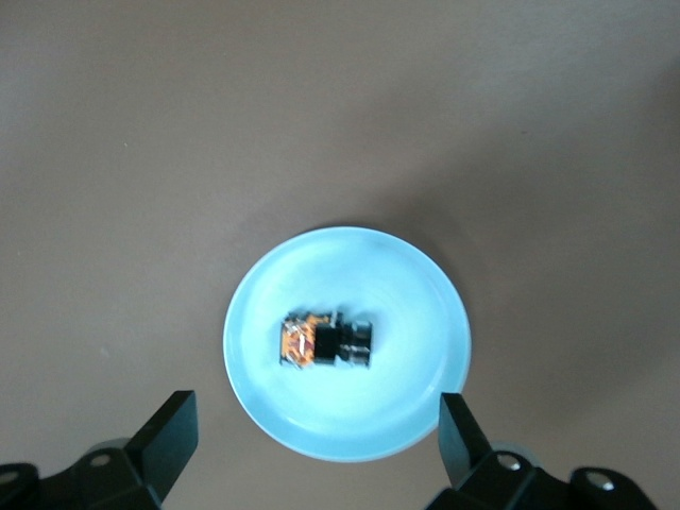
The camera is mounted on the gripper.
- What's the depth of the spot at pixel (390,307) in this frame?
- Around 0.315 meters.
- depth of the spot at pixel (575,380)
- Around 0.333 meters.
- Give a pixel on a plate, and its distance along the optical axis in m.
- (351,415), 0.333 meters
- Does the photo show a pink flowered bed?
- No.
